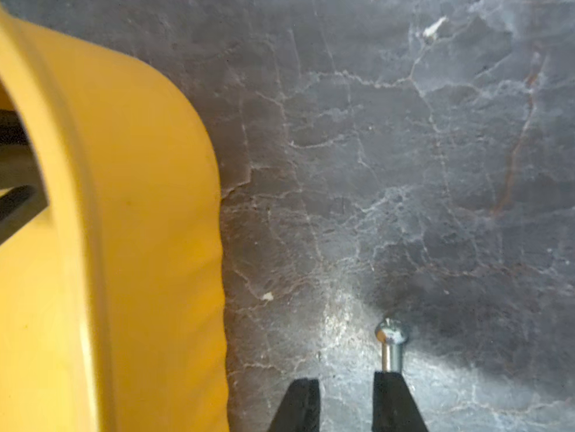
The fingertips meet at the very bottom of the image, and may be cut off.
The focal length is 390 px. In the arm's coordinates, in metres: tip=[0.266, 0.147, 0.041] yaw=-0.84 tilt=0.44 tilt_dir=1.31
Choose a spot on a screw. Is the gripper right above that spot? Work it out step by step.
Screw: pixel (391, 334)
Where the gripper would land: (374, 343)
Error right in the picture ≈ 0.005 m
Error up in the picture ≈ 0.003 m
Picture right, in the arm's axes = (cos(yaw), sin(yaw)) = (cos(-0.84), sin(-0.84)) = (0.667, -0.745)
Picture up, in the arm's axes = (-sin(yaw), cos(yaw)) = (0.745, 0.667)
Move = error right × picture right + error up × picture up = 0.005 × (0.667, -0.745) + 0.003 × (0.745, 0.667) = (0.006, -0.002) m
New position = tip + move = (0.266, 0.147) + (0.006, -0.002) = (0.272, 0.145) m
Length of the move = √(0.006² + (-0.002)²) = 0.006 m
Lined up (within 0.02 m)? 0.006 < 0.02, so yes
